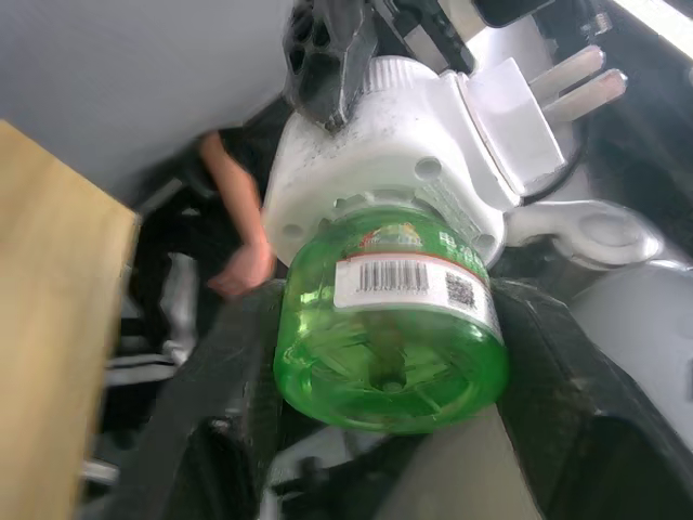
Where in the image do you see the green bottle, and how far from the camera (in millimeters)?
(392, 330), 68 millimeters

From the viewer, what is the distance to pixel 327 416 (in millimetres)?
84

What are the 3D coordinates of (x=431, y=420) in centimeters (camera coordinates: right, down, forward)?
(1.7, 3.3, 8.5)

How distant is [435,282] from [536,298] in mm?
21

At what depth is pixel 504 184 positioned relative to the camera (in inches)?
3.94

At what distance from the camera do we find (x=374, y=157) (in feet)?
0.302

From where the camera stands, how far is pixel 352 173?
94 mm

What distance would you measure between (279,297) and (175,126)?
84.9 centimetres

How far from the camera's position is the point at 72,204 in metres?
0.464

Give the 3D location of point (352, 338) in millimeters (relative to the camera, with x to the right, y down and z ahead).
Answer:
(1, 13, 70)

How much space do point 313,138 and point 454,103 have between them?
36 mm

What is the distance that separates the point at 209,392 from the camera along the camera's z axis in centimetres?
6.3

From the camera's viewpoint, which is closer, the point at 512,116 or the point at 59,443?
the point at 512,116

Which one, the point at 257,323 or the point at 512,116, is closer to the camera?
the point at 257,323

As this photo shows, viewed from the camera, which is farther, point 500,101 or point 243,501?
point 500,101

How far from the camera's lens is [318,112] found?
0.104m

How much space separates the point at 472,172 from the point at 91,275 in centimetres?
43.0

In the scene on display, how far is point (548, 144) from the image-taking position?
0.107 meters
